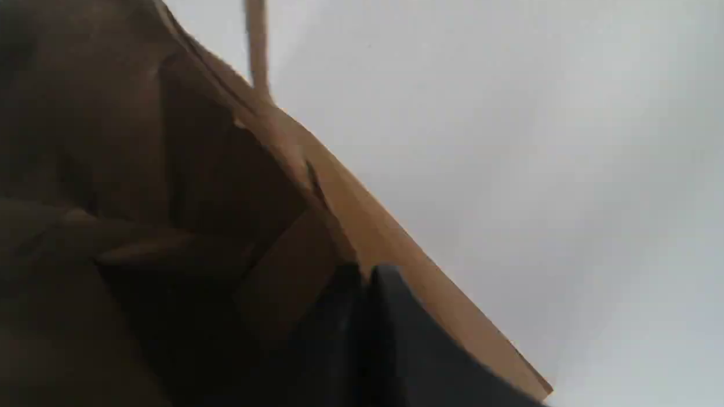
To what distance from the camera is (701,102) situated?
1.056 feet

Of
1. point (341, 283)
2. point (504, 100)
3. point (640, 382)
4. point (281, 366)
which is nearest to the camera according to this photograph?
point (281, 366)

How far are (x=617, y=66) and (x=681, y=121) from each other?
2.10 inches

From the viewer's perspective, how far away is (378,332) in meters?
0.10

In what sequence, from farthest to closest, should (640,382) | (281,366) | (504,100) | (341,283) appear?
1. (504,100)
2. (640,382)
3. (341,283)
4. (281,366)

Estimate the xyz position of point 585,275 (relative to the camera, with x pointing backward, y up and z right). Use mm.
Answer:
(-327, -44, 137)

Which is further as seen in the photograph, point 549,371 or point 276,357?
point 549,371

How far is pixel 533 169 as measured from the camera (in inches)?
13.87

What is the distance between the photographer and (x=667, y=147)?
32.4 centimetres

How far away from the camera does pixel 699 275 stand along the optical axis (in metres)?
0.30

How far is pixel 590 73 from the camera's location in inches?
13.85

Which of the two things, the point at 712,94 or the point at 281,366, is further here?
the point at 712,94

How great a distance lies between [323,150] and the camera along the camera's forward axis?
1.357ft

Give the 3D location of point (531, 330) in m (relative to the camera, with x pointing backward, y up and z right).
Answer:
(-0.332, -0.078, 0.105)

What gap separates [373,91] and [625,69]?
0.18 metres

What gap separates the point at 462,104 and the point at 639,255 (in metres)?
0.15

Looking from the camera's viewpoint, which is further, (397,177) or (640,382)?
(397,177)

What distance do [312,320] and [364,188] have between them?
1.006 feet

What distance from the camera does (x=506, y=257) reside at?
34.7 centimetres

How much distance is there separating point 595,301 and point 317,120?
23.9 cm

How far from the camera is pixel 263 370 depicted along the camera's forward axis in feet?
0.24

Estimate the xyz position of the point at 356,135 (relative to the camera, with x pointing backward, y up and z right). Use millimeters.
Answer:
(-408, 53, -5)

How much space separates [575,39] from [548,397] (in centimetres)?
23.5
